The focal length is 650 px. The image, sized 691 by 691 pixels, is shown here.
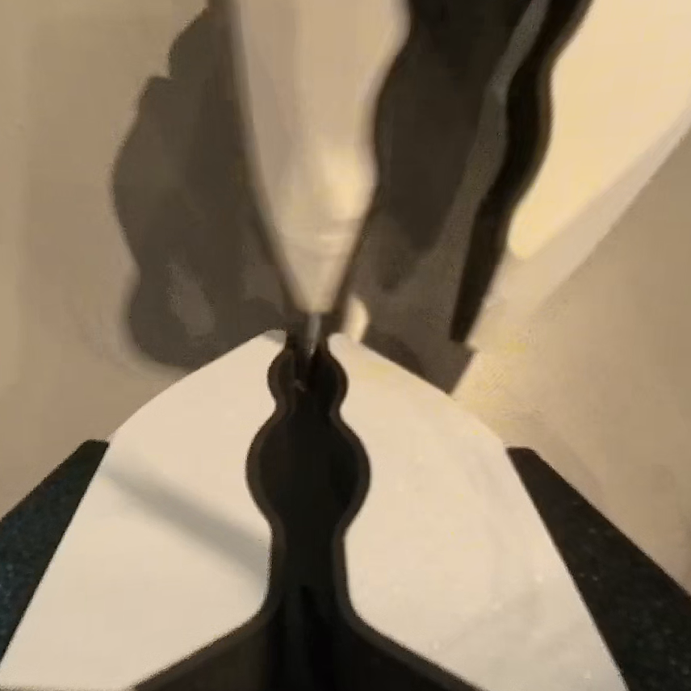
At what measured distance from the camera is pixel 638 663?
6.7 cm

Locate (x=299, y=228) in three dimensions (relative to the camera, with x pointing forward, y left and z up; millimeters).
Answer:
(104, 8, 18)

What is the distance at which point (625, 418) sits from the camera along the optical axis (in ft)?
0.510

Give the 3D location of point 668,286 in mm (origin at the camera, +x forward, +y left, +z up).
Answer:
(169, -80, 13)

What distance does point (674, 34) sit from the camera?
0.097 meters

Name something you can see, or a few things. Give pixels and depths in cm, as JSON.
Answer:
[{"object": "thin metal screw", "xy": [311, 349], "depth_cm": 12.9}]

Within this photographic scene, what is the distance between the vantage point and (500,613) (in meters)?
0.071

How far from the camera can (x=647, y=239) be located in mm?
173

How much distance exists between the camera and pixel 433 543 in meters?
0.080

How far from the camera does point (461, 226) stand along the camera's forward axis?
166mm

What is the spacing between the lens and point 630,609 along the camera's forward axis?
0.073m
